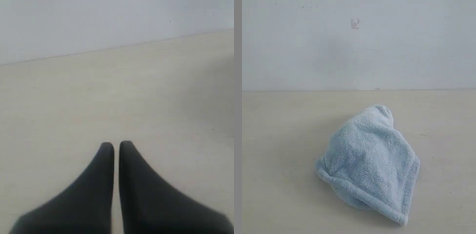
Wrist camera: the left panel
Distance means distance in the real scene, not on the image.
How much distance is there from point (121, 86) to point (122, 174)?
16.25 inches

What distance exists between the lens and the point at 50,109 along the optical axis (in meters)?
0.478

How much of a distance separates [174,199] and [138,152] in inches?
1.40

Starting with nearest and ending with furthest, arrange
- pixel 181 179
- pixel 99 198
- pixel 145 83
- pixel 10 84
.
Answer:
pixel 99 198 < pixel 181 179 < pixel 145 83 < pixel 10 84

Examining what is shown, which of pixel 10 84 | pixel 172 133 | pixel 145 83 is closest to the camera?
pixel 172 133

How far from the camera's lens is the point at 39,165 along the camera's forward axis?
0.365m

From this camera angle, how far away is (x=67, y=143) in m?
0.393

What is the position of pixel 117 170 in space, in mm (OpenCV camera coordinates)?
(0, 24, 110)

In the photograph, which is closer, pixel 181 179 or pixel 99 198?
pixel 99 198

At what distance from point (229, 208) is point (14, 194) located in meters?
0.267

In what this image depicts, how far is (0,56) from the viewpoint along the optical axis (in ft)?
2.239

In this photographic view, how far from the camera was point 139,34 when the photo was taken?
0.651 meters

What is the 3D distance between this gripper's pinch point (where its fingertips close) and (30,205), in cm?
23.8

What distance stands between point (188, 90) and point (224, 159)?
171 mm

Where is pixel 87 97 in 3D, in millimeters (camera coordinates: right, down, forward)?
(-60, -41, 492)

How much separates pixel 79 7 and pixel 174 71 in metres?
0.294

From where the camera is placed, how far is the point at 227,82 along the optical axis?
1.488 feet

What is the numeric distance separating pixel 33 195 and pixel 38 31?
466 millimetres

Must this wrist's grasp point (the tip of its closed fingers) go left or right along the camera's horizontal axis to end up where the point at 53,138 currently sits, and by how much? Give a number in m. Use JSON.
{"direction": "left", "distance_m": 0.109}

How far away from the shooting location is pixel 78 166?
35.1cm

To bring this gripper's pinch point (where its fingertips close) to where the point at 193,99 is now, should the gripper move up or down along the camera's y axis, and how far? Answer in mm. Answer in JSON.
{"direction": "up", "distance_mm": 57}

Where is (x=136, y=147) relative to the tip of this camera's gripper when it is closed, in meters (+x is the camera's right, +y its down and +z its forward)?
(0.027, 0.019, 0.237)

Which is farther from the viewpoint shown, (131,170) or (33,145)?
(33,145)

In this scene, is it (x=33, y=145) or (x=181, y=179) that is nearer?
(x=181, y=179)

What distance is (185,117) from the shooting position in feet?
1.292

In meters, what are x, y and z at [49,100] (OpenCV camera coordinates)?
(-0.142, -0.036, 0.507)

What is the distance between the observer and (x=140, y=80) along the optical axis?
0.510 meters
